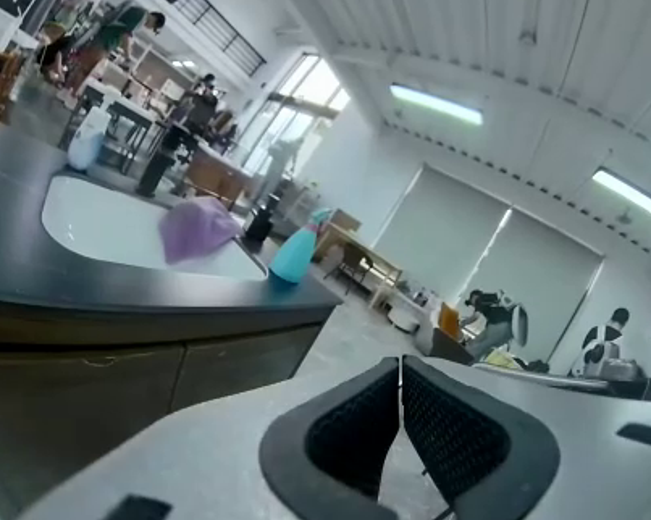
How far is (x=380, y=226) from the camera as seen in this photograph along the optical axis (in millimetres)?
3866

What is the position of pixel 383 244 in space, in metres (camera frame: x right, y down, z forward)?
(0.943, -0.247, 3.920)

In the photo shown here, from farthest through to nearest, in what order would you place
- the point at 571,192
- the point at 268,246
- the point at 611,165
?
the point at 571,192 > the point at 611,165 > the point at 268,246

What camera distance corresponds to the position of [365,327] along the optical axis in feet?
8.95

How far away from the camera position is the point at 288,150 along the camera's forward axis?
4.03 m

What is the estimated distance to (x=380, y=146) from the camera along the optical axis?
397.6 cm

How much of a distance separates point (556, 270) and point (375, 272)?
2.80m

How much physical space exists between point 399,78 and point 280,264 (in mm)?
3104

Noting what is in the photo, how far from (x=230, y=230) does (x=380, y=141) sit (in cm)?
405.9

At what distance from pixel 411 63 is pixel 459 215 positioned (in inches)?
91.38

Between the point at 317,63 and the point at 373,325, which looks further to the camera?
the point at 317,63

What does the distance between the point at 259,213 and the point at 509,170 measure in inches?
148.08

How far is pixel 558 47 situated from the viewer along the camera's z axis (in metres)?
0.82

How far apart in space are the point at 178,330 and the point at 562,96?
2.71m

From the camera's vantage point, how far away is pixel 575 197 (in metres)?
2.14

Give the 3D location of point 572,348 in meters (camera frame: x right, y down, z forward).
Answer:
(3.452, 1.431, 2.325)

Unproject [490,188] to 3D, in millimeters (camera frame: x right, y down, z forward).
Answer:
(2491, -1101, 3071)

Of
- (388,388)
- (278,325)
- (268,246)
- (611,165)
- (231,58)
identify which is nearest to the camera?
(388,388)

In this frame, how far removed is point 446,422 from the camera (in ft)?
0.23

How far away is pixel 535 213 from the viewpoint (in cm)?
271.1

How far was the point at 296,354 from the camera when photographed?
660mm

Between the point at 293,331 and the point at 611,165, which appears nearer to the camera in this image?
the point at 293,331
